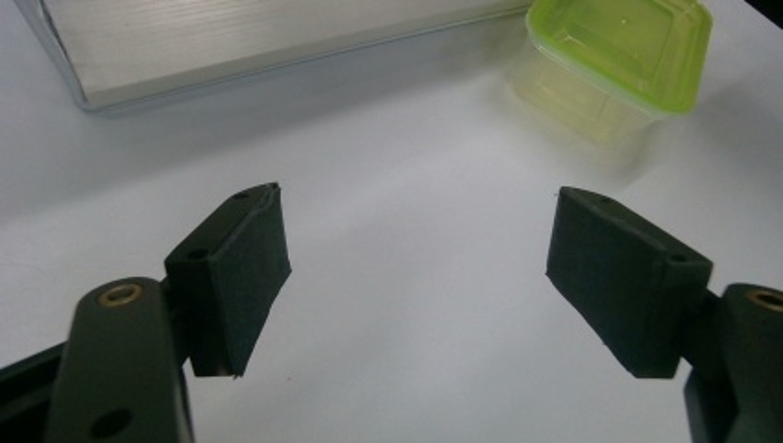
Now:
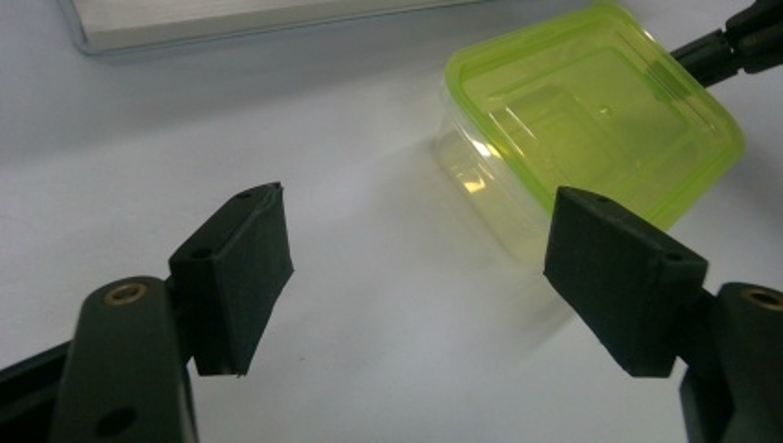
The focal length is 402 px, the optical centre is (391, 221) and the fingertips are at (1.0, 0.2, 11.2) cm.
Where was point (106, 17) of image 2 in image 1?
[102, 78]
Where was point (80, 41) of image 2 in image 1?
[80, 100]
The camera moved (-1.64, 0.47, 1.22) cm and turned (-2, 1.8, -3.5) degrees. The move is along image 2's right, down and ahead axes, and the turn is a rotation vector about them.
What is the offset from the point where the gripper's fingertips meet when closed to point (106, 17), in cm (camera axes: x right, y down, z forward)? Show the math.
Same point in image 1: (102, 78)
Lens distortion: small
With the camera's turn undone = (102, 78) rotated by (2, -1.8, 3.5) degrees = (88, 40)
Shift in y = 40 - 17 = 23 px
Pixels from centre = 40 - 221 = -181 px
Depth = (focal length * move down - pixels from centre * move ahead) / shift = (402 * 0.47 - (-181) * 1.22) / 23 = (188.94 - (-220.82)) / 23 = 409.76 / 23 = 17.8 cm
Right of the camera: about -12.8 cm
Down from the camera: about -9.2 cm
From the fingertips = (right, down, depth) - fingertips = (-12.8, -9.2, 17.8) - (1.0, 0.2, 11.2) = (-13.8, -9.4, 6.6) cm
Between the fingers? no
